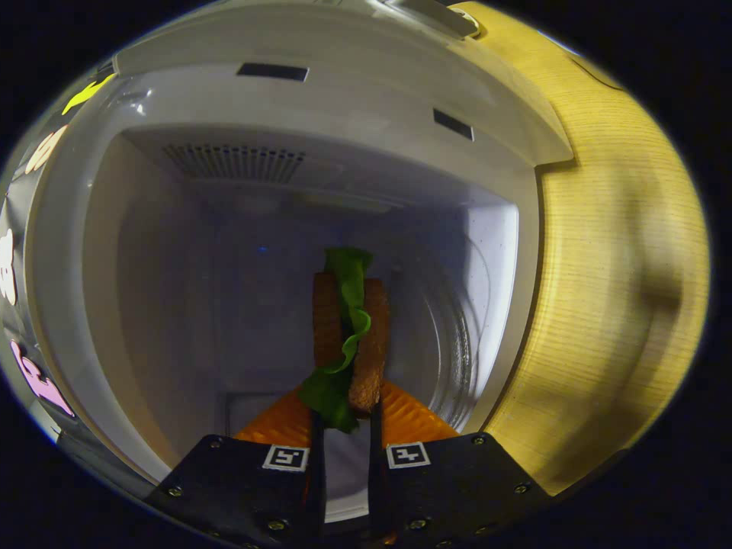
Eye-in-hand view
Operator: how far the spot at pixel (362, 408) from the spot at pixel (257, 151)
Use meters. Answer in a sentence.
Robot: The segment joining the spot at pixel (362, 408) and the spot at pixel (257, 151) has a length of 0.126 m.
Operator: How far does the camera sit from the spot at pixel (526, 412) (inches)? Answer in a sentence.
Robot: The spot at pixel (526, 412) lies at roughly 5.3 in from the camera.
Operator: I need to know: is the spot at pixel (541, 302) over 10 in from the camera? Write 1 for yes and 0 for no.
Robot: 0
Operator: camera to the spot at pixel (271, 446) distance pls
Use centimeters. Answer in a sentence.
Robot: Along the camera's viewing axis, the spot at pixel (271, 446) is 5.9 cm out.
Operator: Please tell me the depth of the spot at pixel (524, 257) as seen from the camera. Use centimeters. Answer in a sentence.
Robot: From the viewpoint of this photo, the spot at pixel (524, 257) is 12.0 cm away.
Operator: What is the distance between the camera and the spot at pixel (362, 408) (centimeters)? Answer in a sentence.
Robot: The spot at pixel (362, 408) appears at a camera distance of 9.6 cm.
